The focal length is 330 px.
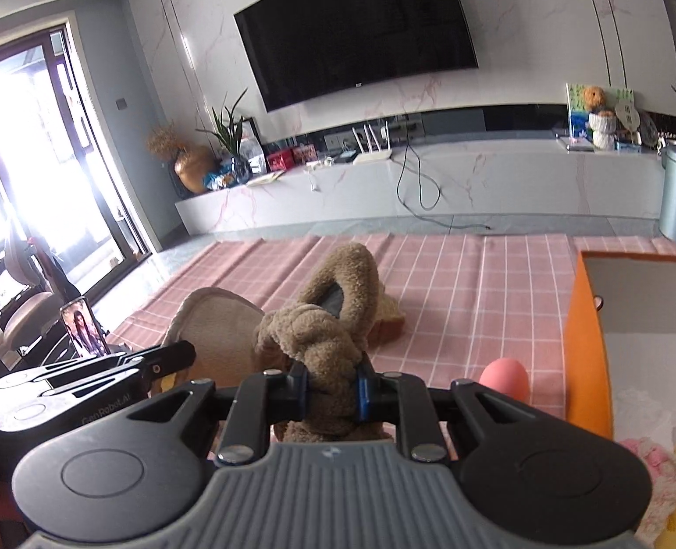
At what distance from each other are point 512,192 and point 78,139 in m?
3.006

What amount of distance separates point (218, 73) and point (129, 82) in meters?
0.951

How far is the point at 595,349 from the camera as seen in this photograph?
0.190m

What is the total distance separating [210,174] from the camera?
7.124 feet

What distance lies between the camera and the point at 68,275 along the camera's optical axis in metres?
2.030

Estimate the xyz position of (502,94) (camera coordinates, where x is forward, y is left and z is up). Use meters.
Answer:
(1.280, -0.804, 0.883)

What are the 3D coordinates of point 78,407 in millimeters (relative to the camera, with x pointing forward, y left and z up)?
(88, 99, -50)

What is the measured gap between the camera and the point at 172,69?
189.0 centimetres

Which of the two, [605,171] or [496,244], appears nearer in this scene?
[496,244]

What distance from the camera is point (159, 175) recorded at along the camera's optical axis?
233.9 cm

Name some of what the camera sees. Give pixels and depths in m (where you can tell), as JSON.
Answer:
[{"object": "orange box", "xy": [587, 337], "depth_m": 0.218}, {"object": "pink ball", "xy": [504, 378], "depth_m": 0.262}, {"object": "brown plush headband", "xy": [330, 319]}]

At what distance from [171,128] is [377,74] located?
168.5cm

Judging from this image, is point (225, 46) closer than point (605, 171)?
No

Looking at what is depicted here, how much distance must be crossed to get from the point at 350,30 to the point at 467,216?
1.093 meters

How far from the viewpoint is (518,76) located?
118.6 centimetres

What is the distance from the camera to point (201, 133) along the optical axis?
2.156m

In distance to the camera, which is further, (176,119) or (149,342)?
(176,119)

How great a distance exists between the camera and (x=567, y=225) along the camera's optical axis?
1.194 m
